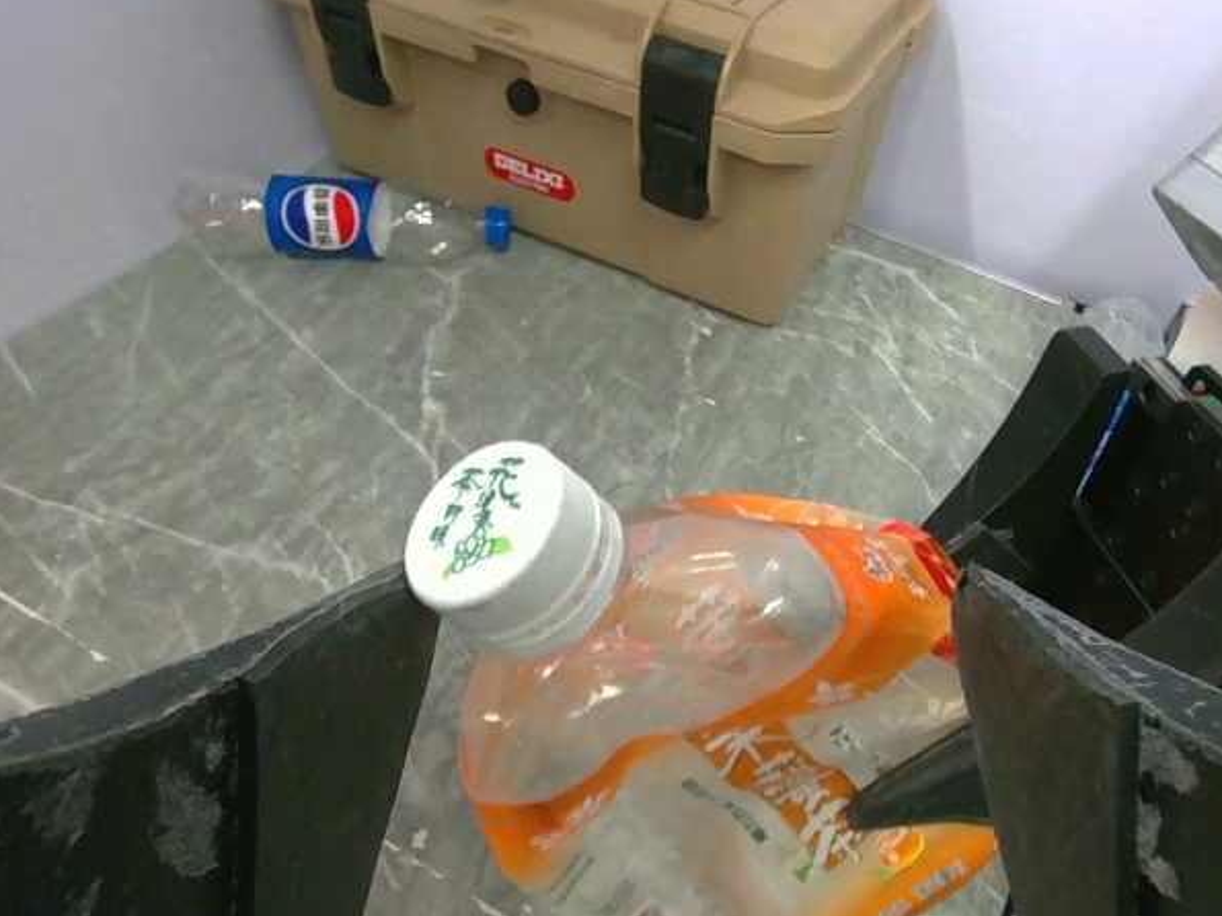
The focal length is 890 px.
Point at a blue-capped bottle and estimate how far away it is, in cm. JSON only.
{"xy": [317, 216], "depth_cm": 63.6}
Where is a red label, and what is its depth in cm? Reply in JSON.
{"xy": [516, 169], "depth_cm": 65.6}
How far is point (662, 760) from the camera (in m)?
0.182
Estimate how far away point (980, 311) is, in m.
0.716
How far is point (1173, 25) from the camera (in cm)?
61.4
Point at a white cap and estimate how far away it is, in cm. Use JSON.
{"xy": [516, 528], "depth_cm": 13.0}
